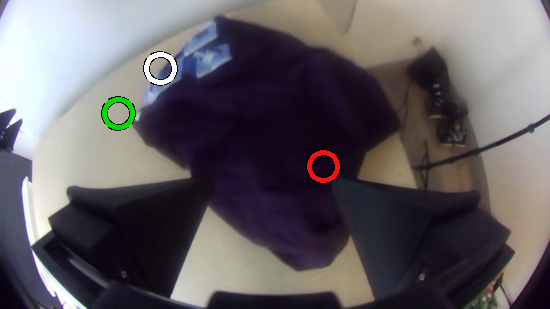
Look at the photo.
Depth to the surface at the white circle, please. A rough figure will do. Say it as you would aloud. thirty-one centimetres
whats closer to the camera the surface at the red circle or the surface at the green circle the surface at the red circle
